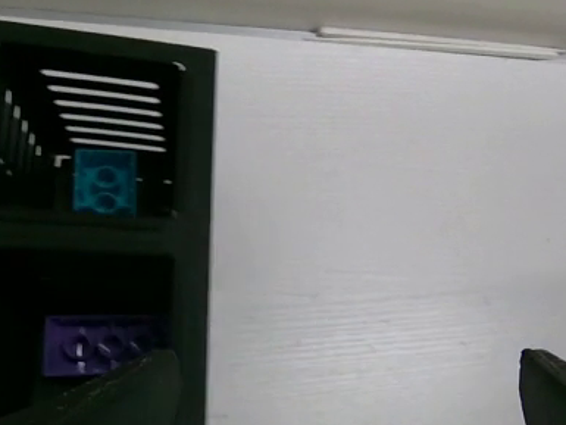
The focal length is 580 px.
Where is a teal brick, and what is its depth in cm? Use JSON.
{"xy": [103, 181], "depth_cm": 32.1}
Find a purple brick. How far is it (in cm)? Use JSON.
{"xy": [99, 343], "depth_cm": 30.3}
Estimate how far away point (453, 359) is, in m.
0.408
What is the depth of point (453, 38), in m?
0.477
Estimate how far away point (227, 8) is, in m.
0.435
